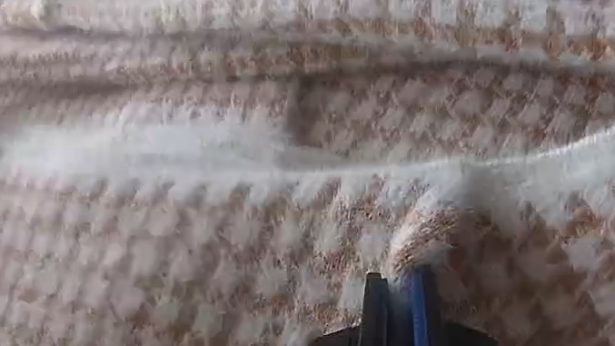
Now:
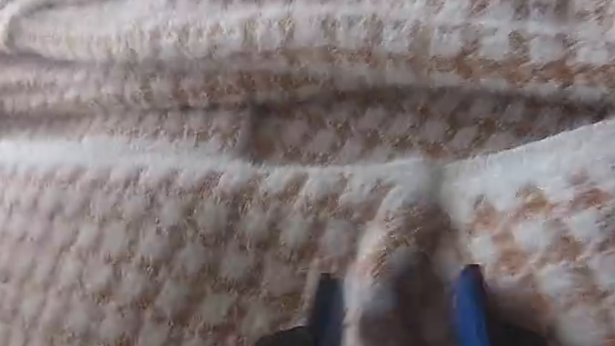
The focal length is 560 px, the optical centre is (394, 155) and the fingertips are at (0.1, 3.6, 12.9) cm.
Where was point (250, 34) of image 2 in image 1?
[304, 5]
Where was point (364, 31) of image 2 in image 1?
[415, 4]
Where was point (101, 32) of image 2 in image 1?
[148, 4]
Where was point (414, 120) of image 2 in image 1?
[451, 91]
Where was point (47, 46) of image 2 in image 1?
[89, 19]
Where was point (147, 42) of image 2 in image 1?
[199, 11]
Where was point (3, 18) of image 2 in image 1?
out of view
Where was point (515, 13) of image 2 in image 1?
out of view
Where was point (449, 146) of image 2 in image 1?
[486, 115]
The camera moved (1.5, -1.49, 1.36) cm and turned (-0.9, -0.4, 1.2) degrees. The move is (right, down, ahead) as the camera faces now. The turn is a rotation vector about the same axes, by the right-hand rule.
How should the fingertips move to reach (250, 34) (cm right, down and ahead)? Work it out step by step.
In image 1: (304, 5)
Lens distortion: small
With the camera's turn undone = (304, 5) rotated by (0.9, 0.4, -1.2) degrees = (304, -2)
Parallax in x = 304 - 250 = 54 px
Pixels from centre = 304 - 394 = -90 px
Depth = (focal length * move right - pixels from centre * move ahead) / parallax = (560 * 1.5 - (-90) * 1.36) / 54 = (840 - (-122.4)) / 54 = 962.4 / 54 = 17.8 cm
Right of the camera ~ -4.8 cm
Down from the camera ~ -4.0 cm
From the fingertips = (right, down, depth) - fingertips = (-4.8, -4.0, 17.8) - (0.1, 3.6, 12.9) = (-4.9, -7.6, 4.9) cm
Between the fingers? no
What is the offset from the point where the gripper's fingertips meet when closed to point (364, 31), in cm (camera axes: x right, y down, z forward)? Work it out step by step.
In image 1: (415, 4)
Lens distortion: small
With the camera's turn undone = (415, 4) rotated by (0.9, 0.4, -1.2) degrees = (416, -6)
Parallax in x = 416 - 364 = 52 px
Pixels from centre = 416 - 394 = 22 px
Depth = (focal length * move right - pixels from centre * move ahead) / parallax = (560 * 1.5 - 22 * 1.36) / 52 = (840 - 29.92) / 52 = 810.08 / 52 = 15.6 cm
Right of the camera = (x - centre x) * depth / focal length = (364 - 394) * 15.6 / 560 = -0.8 cm
Down from the camera = (y - centre y) * depth / focal length = (31 - 155) * 15.6 / 560 = -3.5 cm
From the fingertips = (right, down, depth) - fingertips = (-0.8, -3.5, 15.6) - (0.1, 3.6, 12.9) = (-0.9, -7.1, 2.7) cm
Between the fingers? no
